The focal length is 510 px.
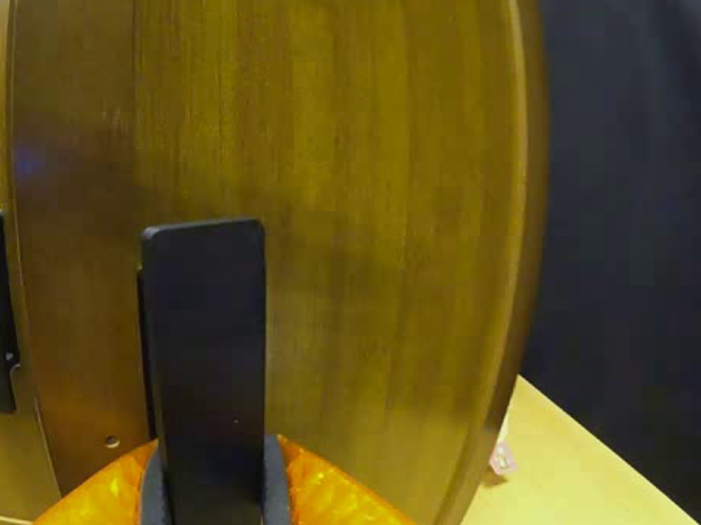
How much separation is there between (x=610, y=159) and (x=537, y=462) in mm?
611

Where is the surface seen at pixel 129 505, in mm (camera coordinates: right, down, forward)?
(-45, 63, 92)

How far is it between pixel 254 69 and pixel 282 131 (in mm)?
22

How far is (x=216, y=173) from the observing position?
12.8 centimetres

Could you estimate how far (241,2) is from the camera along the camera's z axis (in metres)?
0.12

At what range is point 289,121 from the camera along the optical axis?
0.14m

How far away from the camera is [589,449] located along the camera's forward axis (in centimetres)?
63.6

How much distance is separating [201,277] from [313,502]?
6.3 cm

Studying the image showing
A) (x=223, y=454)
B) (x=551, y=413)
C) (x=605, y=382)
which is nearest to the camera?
(x=223, y=454)

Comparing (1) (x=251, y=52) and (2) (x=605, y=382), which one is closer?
(1) (x=251, y=52)

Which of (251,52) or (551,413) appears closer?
(251,52)

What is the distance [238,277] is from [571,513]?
0.62 metres

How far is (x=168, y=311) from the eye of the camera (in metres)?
0.10

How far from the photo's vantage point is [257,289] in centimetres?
10.8

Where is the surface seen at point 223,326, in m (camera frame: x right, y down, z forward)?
(-0.027, 0.016, 0.105)

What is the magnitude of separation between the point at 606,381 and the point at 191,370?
1013 millimetres

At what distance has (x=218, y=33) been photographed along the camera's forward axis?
11.8 centimetres

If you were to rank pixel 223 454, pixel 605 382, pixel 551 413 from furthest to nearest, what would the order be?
1. pixel 605 382
2. pixel 551 413
3. pixel 223 454

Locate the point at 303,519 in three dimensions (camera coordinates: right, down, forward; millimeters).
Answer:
(-6, 62, 94)

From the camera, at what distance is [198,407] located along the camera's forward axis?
0.10 m

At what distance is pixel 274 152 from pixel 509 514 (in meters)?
0.58

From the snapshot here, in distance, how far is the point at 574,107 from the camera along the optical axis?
2.801 feet
